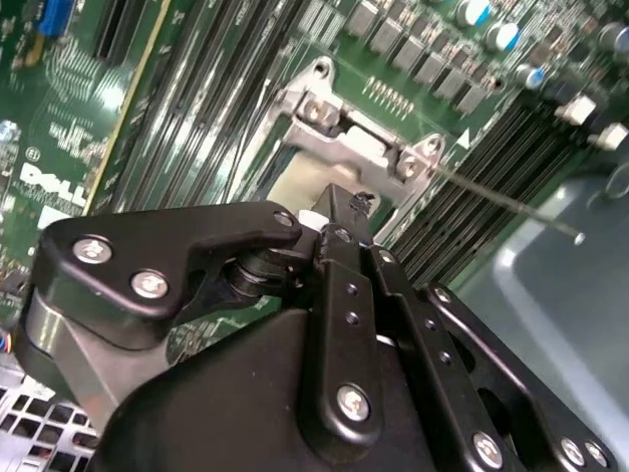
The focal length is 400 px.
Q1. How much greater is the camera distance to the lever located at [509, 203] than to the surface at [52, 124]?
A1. 2.8 centimeters

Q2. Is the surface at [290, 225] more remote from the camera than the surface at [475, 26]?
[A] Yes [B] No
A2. B

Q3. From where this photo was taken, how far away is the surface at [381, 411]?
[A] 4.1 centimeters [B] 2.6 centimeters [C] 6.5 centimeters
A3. C

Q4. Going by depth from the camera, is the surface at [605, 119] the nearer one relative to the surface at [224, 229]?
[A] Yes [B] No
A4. B

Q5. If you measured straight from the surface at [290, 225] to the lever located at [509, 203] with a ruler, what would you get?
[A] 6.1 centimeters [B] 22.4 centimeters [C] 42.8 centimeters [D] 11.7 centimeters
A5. D

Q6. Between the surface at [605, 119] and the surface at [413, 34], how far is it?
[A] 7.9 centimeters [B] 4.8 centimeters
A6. A

